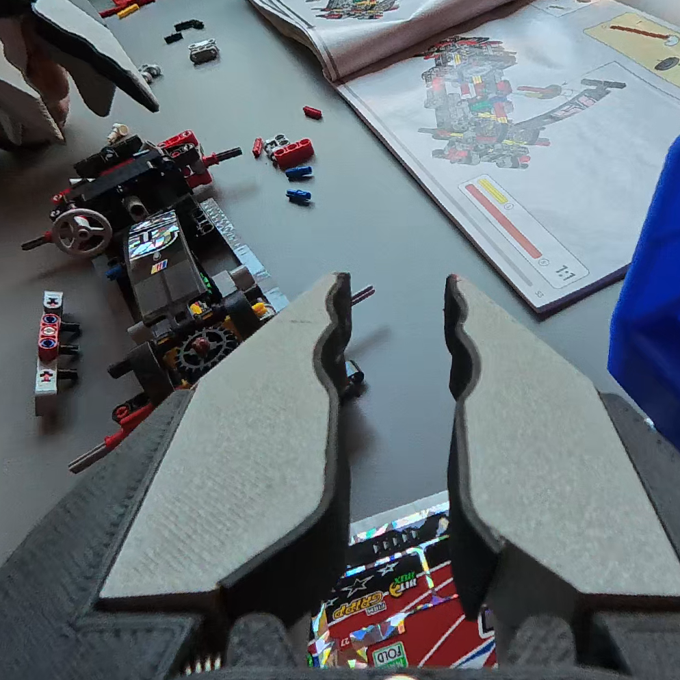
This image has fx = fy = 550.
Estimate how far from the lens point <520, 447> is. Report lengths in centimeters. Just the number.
8.1

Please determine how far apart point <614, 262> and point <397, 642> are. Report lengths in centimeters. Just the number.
16.8

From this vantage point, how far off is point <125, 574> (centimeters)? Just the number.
6.9

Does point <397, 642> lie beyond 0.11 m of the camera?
Yes.

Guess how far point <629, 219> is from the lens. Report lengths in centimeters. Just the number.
23.4

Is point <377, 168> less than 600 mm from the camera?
Yes.

